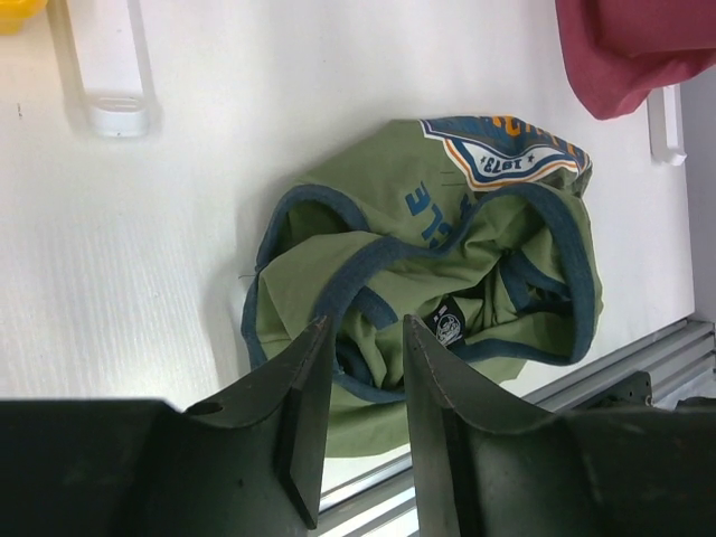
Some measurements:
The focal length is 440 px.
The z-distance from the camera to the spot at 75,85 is 23.6 cm.
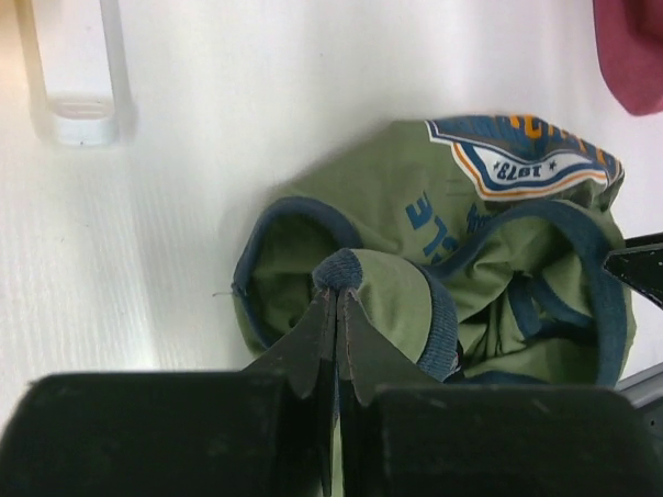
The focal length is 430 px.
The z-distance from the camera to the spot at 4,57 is 20.6 cm.
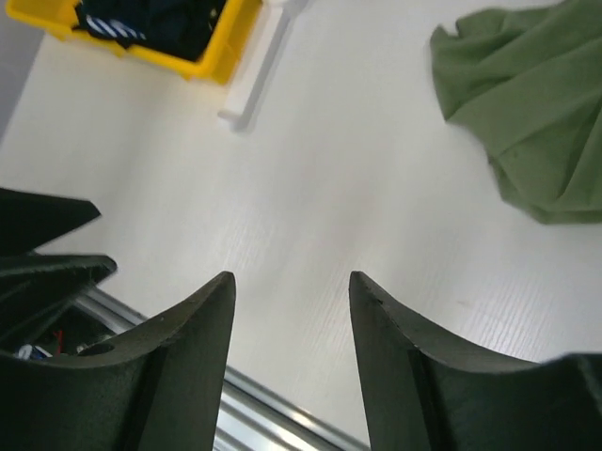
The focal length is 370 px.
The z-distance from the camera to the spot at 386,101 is 40.9 cm.
